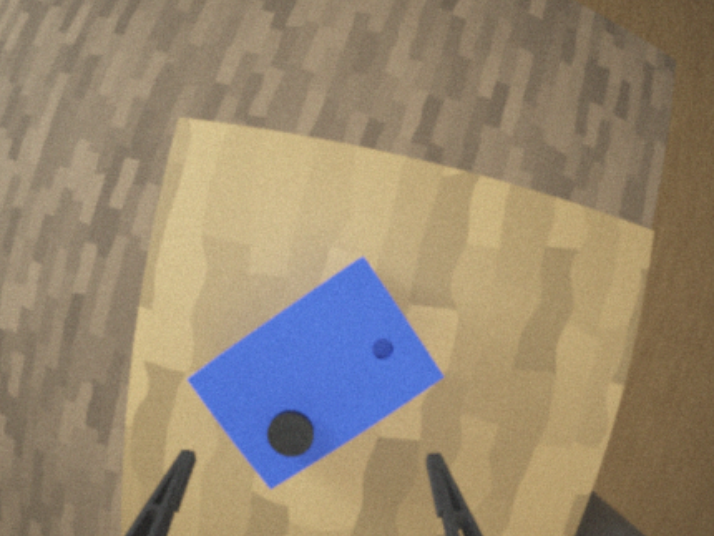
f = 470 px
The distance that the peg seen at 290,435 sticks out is 7 mm.
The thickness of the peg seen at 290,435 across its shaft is 25 mm.
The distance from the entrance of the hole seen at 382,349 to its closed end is 10 mm.
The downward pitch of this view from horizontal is 87°.
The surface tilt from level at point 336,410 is 0°.
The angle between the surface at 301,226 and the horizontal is 0°.
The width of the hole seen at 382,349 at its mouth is 11 mm.
